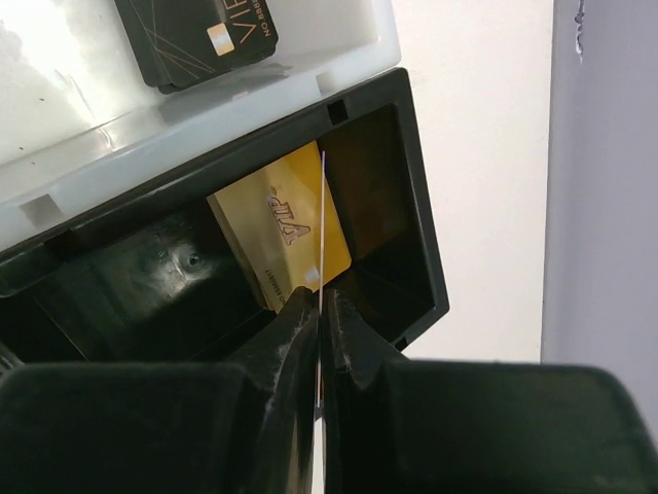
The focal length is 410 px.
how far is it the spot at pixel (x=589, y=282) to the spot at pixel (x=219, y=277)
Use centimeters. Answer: about 40.5 centimeters
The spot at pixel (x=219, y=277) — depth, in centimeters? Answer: about 20.7 centimeters
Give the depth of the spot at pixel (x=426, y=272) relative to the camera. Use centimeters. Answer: about 18.5 centimeters
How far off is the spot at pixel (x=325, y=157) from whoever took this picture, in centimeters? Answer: about 20.2 centimeters
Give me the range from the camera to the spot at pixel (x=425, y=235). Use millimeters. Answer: about 175 millimeters
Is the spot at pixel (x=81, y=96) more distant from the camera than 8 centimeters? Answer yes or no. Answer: yes
